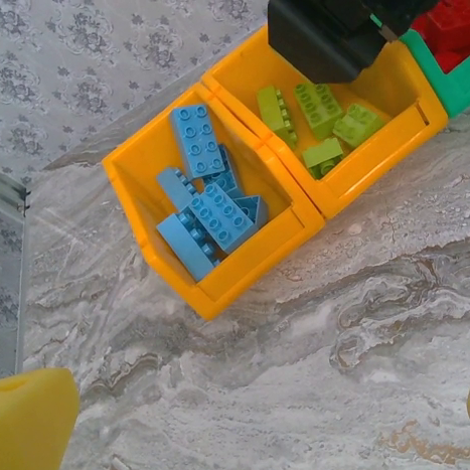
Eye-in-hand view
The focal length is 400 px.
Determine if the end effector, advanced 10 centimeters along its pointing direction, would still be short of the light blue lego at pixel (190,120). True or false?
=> True.
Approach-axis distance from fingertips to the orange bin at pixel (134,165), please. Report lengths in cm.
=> Still 30.2 centimeters.
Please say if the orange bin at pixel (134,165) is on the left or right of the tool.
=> Left.
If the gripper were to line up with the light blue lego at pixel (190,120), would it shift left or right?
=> Left, no doubt.
